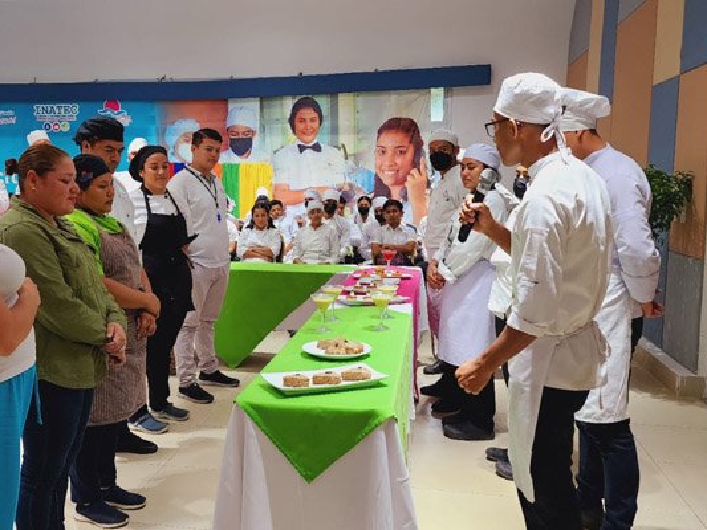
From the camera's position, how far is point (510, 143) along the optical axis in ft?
6.47

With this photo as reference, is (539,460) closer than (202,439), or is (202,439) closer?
(539,460)

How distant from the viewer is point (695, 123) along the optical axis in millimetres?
4604

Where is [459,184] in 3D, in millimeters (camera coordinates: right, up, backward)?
(571, 436, -3878)

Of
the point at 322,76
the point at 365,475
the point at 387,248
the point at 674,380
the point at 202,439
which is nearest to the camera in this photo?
the point at 365,475

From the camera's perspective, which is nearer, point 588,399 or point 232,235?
point 588,399

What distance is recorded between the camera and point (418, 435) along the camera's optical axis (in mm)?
3673

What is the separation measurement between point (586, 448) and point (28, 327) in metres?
2.01

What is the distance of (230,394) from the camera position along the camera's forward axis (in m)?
4.35

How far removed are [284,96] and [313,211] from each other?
3322 mm

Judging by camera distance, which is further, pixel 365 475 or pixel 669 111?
pixel 669 111

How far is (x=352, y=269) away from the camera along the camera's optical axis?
4.90m

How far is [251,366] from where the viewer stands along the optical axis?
5099 mm

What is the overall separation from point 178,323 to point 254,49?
6463mm

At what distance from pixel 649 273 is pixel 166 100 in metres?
8.29

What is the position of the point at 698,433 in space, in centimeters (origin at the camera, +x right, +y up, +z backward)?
(179, -88, -383)

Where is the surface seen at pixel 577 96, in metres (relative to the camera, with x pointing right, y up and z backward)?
(0.77, 0.59, -2.52)

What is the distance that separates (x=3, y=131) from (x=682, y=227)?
9138 mm

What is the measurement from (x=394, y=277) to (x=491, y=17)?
6027 millimetres

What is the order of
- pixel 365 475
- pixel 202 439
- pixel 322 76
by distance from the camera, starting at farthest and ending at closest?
pixel 322 76
pixel 202 439
pixel 365 475

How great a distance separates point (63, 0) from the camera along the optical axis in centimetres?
938

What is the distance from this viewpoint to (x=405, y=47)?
914 cm

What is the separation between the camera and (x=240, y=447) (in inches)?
73.0
